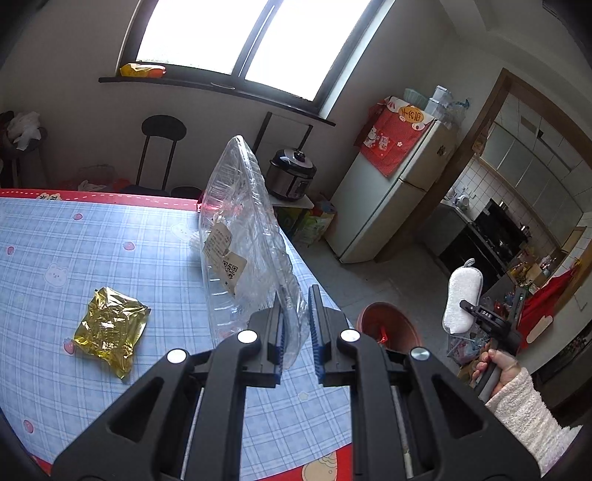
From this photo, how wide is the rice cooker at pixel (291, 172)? I'd estimate 25.6cm.
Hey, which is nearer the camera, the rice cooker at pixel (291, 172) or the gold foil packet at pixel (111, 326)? The gold foil packet sits closer.
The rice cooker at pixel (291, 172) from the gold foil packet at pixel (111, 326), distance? About 114.8cm.
